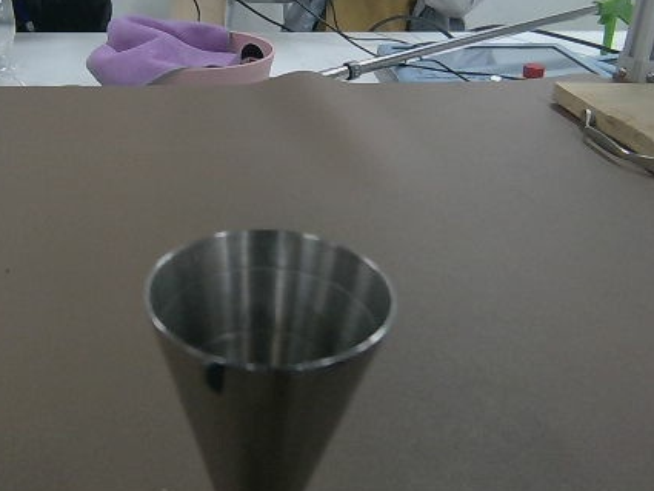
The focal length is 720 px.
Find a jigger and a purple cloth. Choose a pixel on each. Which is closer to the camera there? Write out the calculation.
Jigger: at (273, 319), depth ≈ 15.5 cm
Purple cloth: at (143, 50), depth ≈ 74.3 cm
Depths: 15.5 < 74.3
Closer to the camera: jigger
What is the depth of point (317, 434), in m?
0.132
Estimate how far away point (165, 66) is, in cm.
71.9
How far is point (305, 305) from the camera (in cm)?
15.1
